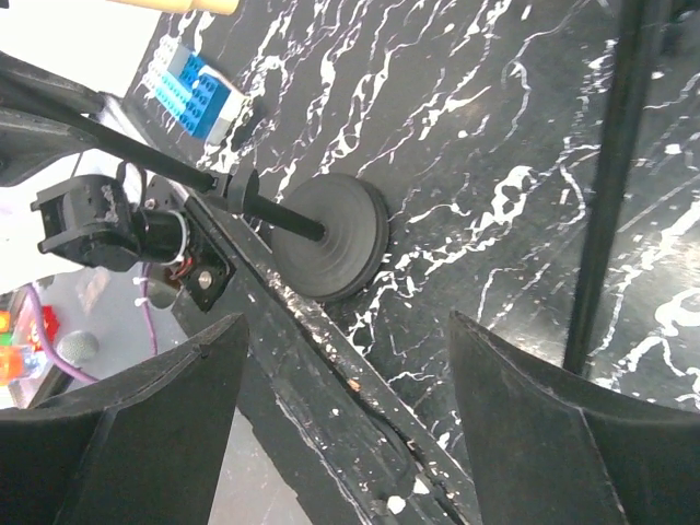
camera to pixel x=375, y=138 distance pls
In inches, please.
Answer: 14.9 in.
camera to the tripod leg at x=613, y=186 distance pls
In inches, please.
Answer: 6.7 in.
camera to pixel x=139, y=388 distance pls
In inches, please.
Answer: 3.2 in.
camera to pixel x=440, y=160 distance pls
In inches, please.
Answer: 13.5 in.
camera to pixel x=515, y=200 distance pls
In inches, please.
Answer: 12.2 in.
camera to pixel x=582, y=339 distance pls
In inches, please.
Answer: 9.2 in.
